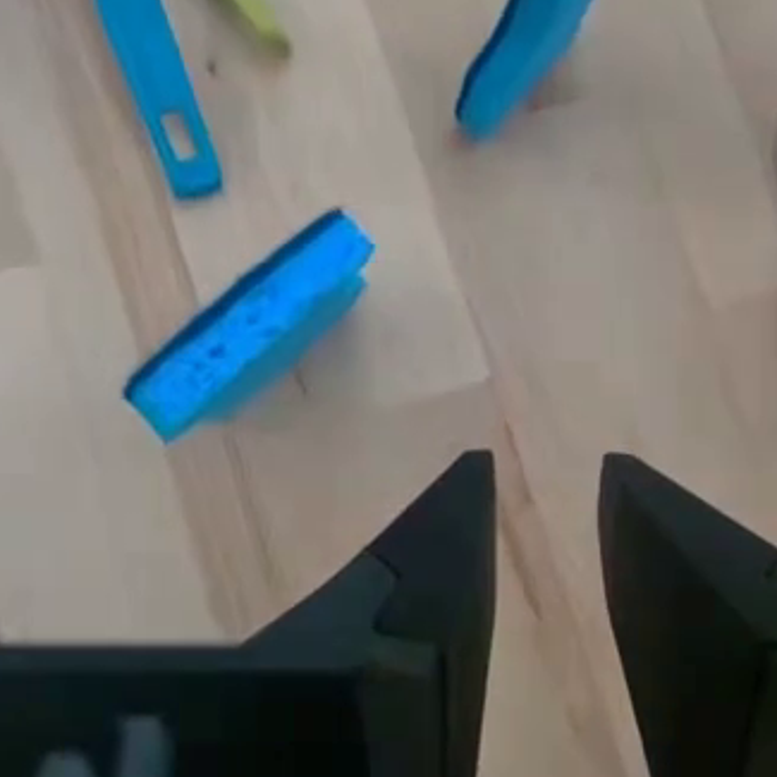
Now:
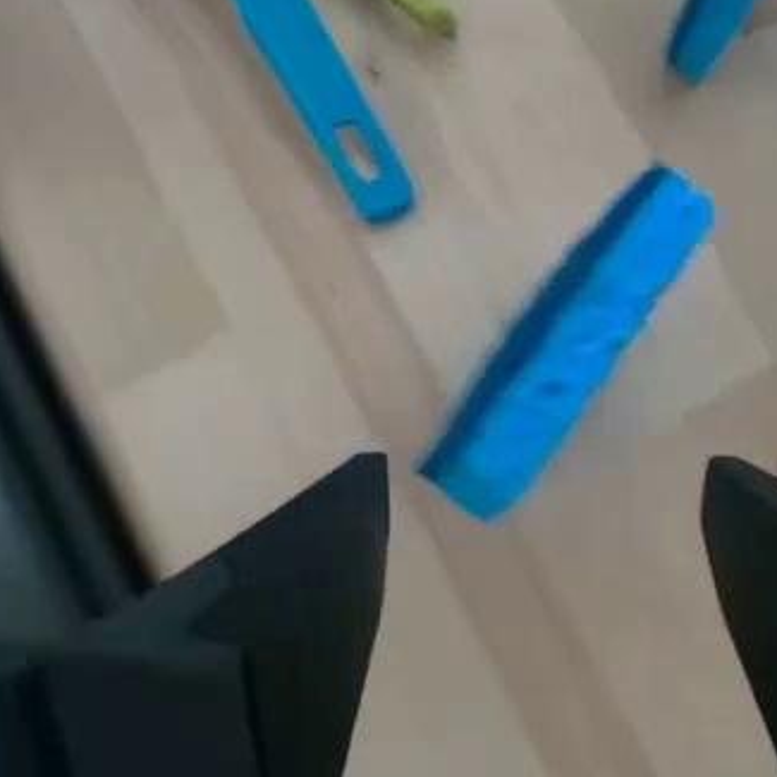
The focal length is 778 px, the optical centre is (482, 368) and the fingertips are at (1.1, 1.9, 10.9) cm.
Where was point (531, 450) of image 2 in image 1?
[194, 393]
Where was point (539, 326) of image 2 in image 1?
[225, 306]
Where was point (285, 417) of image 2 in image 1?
[69, 339]
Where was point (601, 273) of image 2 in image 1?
[276, 277]
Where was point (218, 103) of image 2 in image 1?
[67, 64]
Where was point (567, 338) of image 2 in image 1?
[238, 318]
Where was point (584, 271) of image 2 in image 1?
[268, 272]
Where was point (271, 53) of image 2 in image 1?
[114, 37]
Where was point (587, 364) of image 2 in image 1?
[247, 340]
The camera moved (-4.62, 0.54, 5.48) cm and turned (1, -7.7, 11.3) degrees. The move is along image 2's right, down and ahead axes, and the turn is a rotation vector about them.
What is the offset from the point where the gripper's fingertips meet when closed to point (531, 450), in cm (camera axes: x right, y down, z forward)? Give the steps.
In image 1: (194, 393)
Lens distortion: small
Without the rotation = (194, 393) rotated by (-1, 7.7, -11.3) degrees = (318, 449)
Disparity in x = 318 - 531 = -213 px
Pixels from centre = 318 - 482 = -164 px
Depth = (focal length · move right - pixels from centre · move ahead) / disparity = (778 · (-4.62) - (-164) · 5.48) / (-213) = (-3594.36 - (-898.72)) / (-213) = -2695.64 / (-213) = 12.7 cm
Right of the camera = (x - centre x) · depth / focal length = (531 - 482) · 12.7 / 778 = 0.8 cm
Down from the camera = (y - centre y) · depth / focal length = (450 - 368) · 12.7 / 778 = 1.3 cm
Offset = (right, down, depth) - fingertips = (0.8, 1.3, 12.7) - (1.1, 1.9, 10.9) = (-0.3, -0.6, 1.8) cm
Between the fingers? no
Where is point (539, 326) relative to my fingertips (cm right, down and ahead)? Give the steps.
In image 1: (225, 306)
Lens distortion: small
Without the rotation = (225, 306) rotated by (-1, 7.7, -11.3) degrees = (331, 361)
Disparity in x = 331 - 539 = -208 px
Pixels from centre = 331 - 482 = -151 px
Depth = (focal length · move right - pixels from centre · move ahead) / disparity = (778 · (-4.62) - (-151) · 5.48) / (-208) = (-3594.36 - (-827.48)) / (-208) = -2766.88 / (-208) = 13.3 cm
Right of the camera = (x - centre x) · depth / focal length = (539 - 482) · 13.3 / 778 = 1.0 cm
Down from the camera = (y - centre y) · depth / focal length = (326 - 368) · 13.3 / 778 = -0.7 cm
Offset = (right, down, depth) - fingertips = (1.0, -0.7, 13.3) - (1.1, 1.9, 10.9) = (-0.1, -2.6, 2.4) cm
Between the fingers? no
